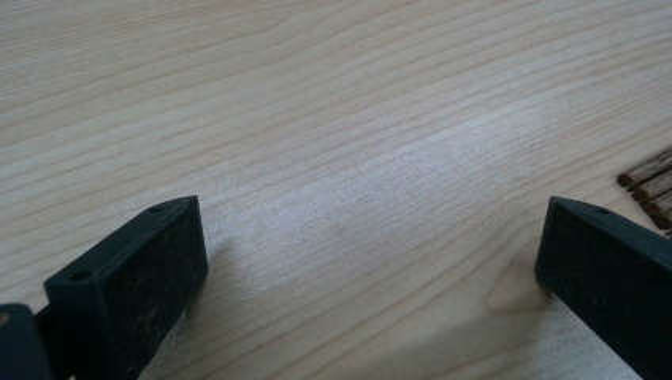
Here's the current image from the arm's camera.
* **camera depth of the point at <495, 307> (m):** 0.12
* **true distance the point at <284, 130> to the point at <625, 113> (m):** 0.16
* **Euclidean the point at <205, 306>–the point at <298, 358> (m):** 0.03
